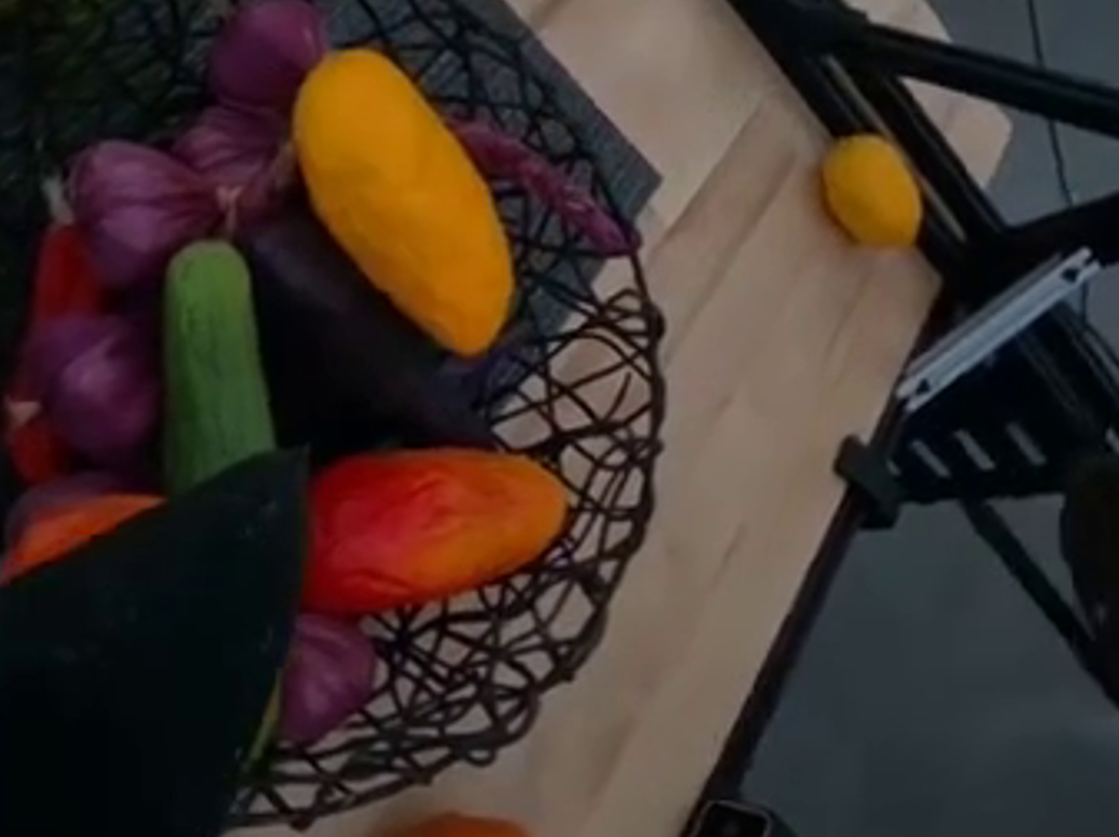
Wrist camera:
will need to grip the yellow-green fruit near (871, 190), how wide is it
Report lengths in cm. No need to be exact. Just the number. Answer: 6
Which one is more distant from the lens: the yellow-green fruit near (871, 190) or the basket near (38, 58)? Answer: yellow-green fruit
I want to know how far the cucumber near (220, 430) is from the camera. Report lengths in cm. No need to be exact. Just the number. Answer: 34
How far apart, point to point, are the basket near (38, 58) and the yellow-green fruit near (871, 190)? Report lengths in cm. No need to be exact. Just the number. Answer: 48
